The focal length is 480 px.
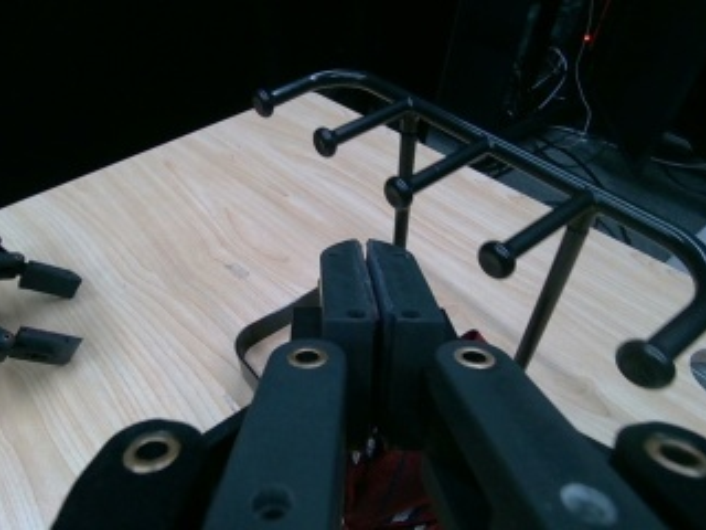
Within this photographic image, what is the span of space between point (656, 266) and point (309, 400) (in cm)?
44.6

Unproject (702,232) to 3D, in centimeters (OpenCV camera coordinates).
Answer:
(98.6, -9.1, 141.1)

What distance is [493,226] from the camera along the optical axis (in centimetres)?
45.3

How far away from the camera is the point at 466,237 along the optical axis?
44.2 centimetres

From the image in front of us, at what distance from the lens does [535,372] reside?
1.118ft

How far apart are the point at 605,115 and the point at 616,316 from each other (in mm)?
1502

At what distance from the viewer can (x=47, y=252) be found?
412 millimetres

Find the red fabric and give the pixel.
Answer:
(398, 491)

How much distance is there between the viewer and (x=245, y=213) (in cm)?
45.8

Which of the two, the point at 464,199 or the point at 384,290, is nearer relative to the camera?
the point at 384,290

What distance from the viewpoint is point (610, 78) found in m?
1.609

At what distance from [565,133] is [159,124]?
1.432 m

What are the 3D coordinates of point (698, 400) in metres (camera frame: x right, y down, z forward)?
(0.228, 0.090, 0.331)

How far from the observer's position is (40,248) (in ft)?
1.361

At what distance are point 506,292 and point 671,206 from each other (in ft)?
4.710

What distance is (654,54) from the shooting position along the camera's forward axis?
1384 millimetres

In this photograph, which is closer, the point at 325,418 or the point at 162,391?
the point at 325,418

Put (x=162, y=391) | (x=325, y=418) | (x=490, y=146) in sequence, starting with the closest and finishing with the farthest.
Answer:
(x=325, y=418), (x=490, y=146), (x=162, y=391)
